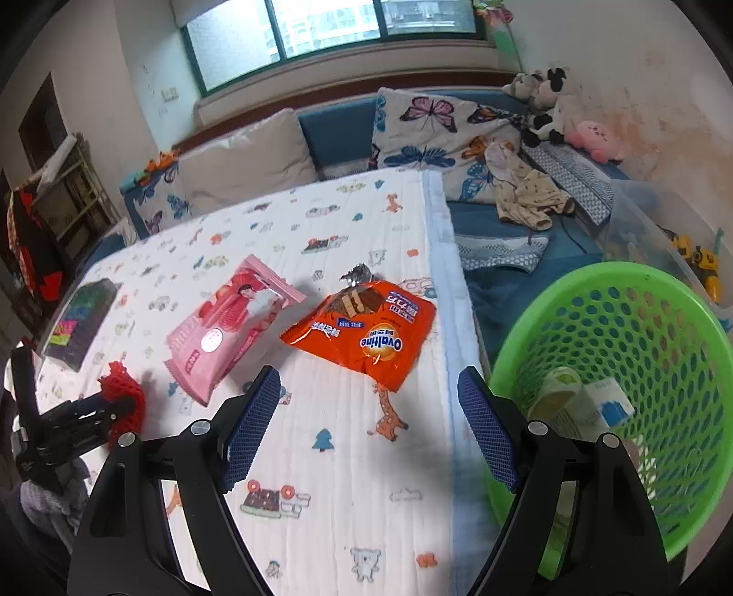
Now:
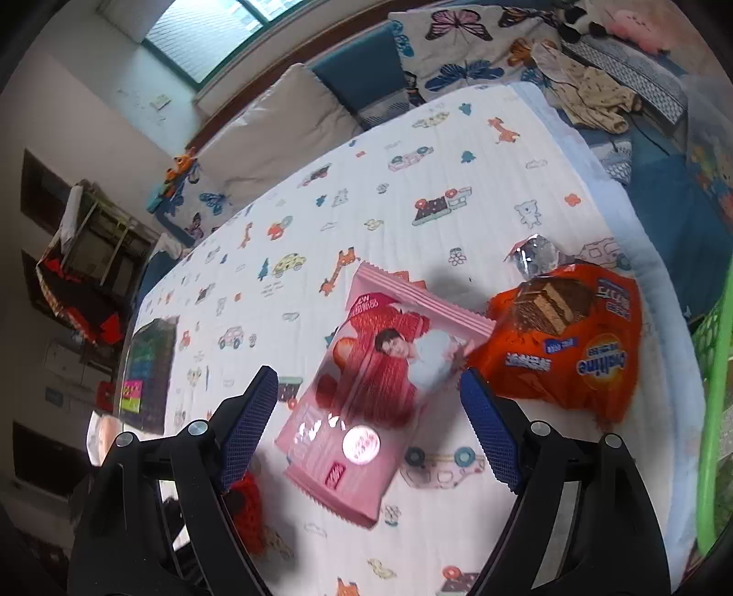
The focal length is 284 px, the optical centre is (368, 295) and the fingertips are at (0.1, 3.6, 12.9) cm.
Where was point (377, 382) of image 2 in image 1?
[231, 307]
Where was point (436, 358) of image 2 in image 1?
[264, 301]
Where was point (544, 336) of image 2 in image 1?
[338, 316]
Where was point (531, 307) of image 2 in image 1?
[338, 300]
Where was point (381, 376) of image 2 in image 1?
[234, 304]
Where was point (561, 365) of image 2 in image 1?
[347, 337]
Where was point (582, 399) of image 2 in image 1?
[360, 364]
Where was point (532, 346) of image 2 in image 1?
[329, 320]
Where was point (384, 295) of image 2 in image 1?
[253, 270]
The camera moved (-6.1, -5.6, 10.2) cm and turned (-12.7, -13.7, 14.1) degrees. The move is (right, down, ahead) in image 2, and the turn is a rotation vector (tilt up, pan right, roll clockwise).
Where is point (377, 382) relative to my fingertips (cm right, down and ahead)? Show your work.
Same point in image 1: (231, 307)
Lens distortion: small
With the camera's turn undone = (231, 307) rotated by (12.7, 13.7, -14.1) degrees = (306, 268)
Disparity in y = 268 - 382 = -114 px
Pixels from centre = 268 - 295 = -27 px
Depth = (focal length * move down - pixels from centre * move ahead) / disparity = (284 * (-5.6) - (-27) * 10.2) / (-114) = (-1590.4 - (-275.4)) / (-114) = -1315 / (-114) = 11.5 cm
Right of the camera = (x - centre x) * depth / focal length = (377 - 368) * 11.5 / 284 = 0.4 cm
Down from the camera = (y - centre y) * depth / focal length = (382 - 295) * 11.5 / 284 = 3.5 cm
Offset = (right, down, depth) - fingertips = (0.4, 3.5, 11.5) - (0.1, 3.6, 12.9) = (0.3, -0.1, -1.4) cm
Is that point where the fingertips would close? yes
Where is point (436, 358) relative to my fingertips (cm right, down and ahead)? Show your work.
Same point in image 1: (264, 301)
Lens distortion: too large to triangulate
Estimated depth ~ 11.7 cm
Right of the camera = (x - centre x) * depth / focal length = (436 - 368) * 11.7 / 284 = 2.8 cm
Down from the camera = (y - centre y) * depth / focal length = (358 - 295) * 11.7 / 284 = 2.6 cm
Offset = (right, down, depth) - fingertips = (2.8, 2.6, 11.7) - (0.1, 3.6, 12.9) = (2.7, -1.0, -1.2) cm
Is that point where the fingertips would close? maybe
